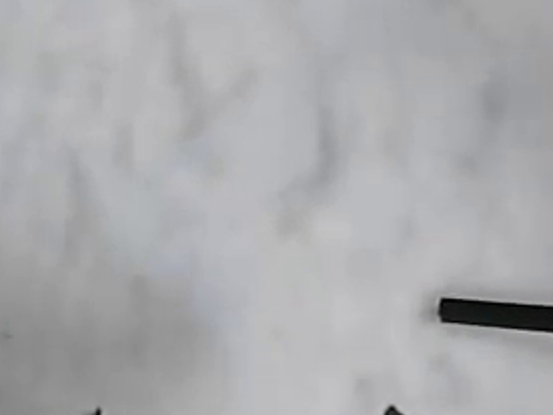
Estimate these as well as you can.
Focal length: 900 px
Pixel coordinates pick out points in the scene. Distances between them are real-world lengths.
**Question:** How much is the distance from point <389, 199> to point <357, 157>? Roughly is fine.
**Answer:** 10 mm

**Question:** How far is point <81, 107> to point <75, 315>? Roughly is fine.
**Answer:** 42 mm

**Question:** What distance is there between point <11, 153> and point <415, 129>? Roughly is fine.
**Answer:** 79 mm

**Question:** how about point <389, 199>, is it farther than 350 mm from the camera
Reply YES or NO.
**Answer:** NO

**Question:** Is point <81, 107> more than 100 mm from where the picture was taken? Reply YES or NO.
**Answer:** YES

